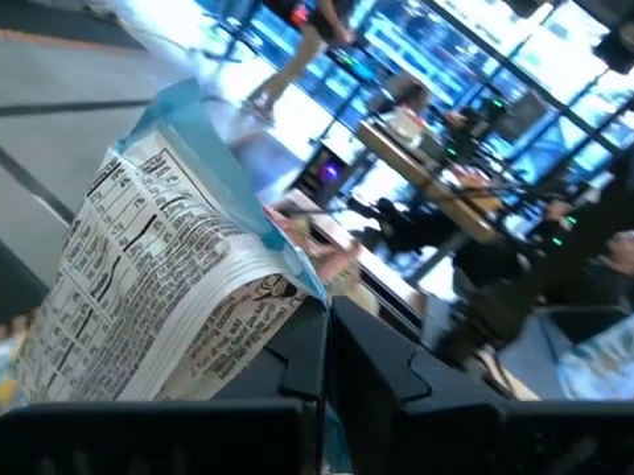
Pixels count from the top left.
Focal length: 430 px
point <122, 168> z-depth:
13.1 cm
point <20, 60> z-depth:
211.5 cm
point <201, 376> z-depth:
11.2 cm
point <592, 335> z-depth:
353.0 cm
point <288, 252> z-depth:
11.2 cm
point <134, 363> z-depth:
11.7 cm
